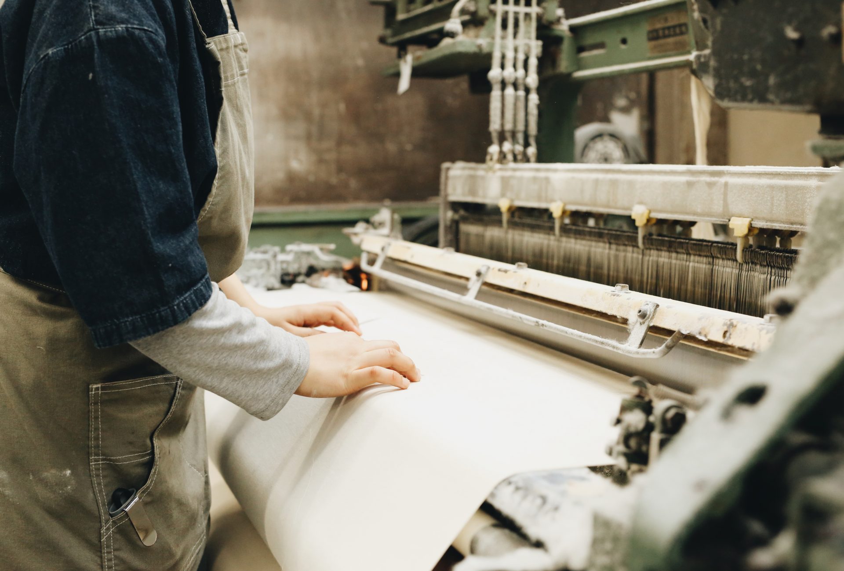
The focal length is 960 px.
Q1. How long is the rolled denim sleeve?
A1. A ruler laid along the rolled denim sleeve would read about 0.38 m.

Q2. Would a 0.08 m slot accommodate the rolled denim sleeve widthwise?
A2. no

Q3. Give me the depth of the metal lever at (530, 321).
A3. The metal lever at (530, 321) lies at roughly 1.69 m from the camera.

Q4. What distance separates the rolled denim sleeve from the camera?
A4. In this image, the depth of the rolled denim sleeve is roughly 1.18 m.

